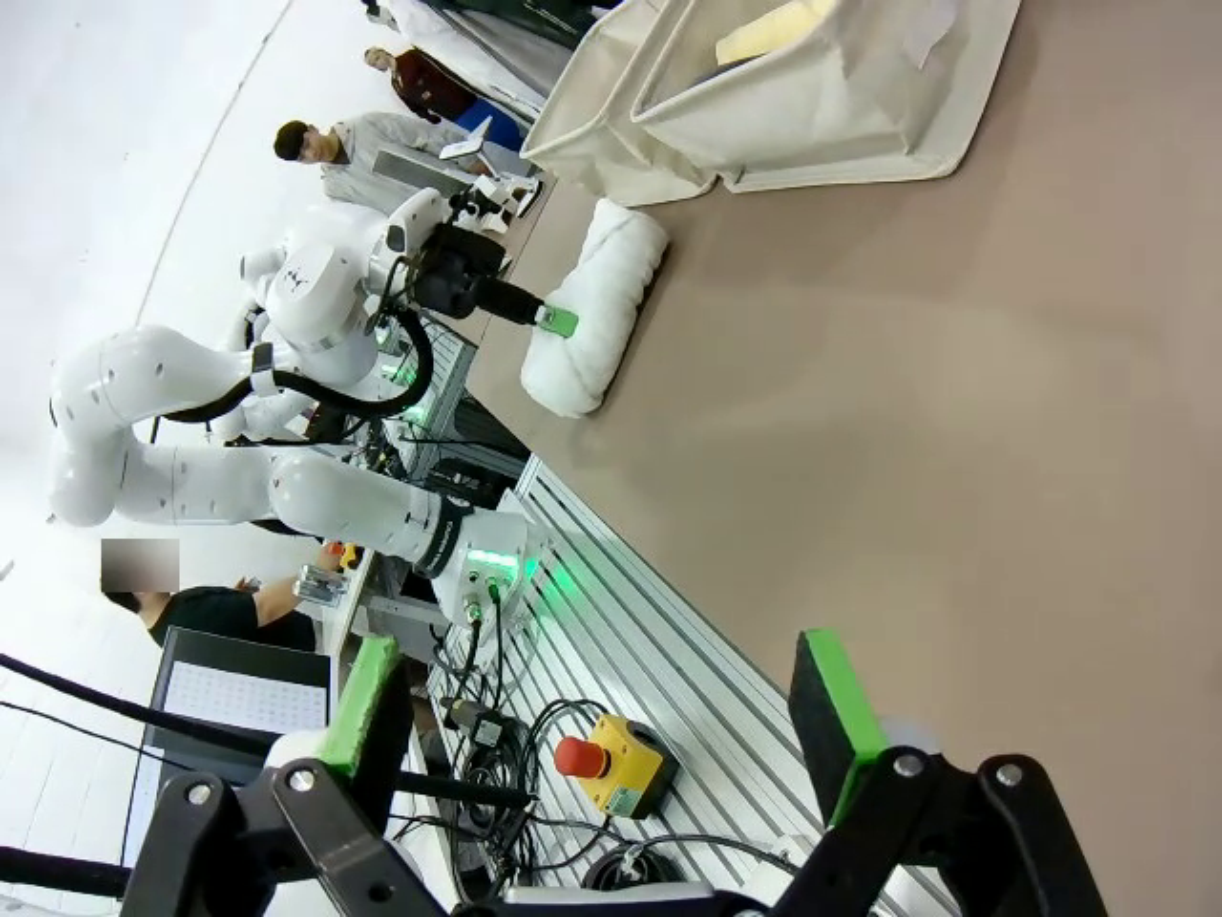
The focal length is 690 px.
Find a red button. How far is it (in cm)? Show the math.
Pixel: (579, 759)
Edge pixels: (556, 754), (607, 764)
Apparent span = √((607 - 556)² + (764 - 754)²) = 52 px
True span ≈ 4.8 cm
Distance from the camera = focal length · true span / apparent span = 690 · 4.8 / 52 = 63.7 cm
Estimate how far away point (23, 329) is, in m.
3.713
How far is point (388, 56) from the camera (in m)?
4.155
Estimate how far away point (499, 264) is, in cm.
68.7
